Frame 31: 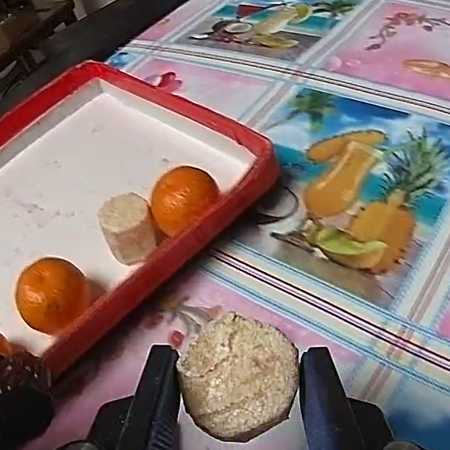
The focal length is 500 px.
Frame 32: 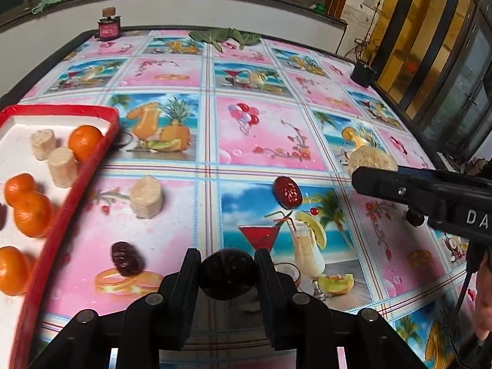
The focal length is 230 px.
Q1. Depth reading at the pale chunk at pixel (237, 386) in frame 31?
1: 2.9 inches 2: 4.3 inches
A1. 2

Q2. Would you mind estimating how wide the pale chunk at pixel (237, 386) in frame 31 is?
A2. 1.1 inches

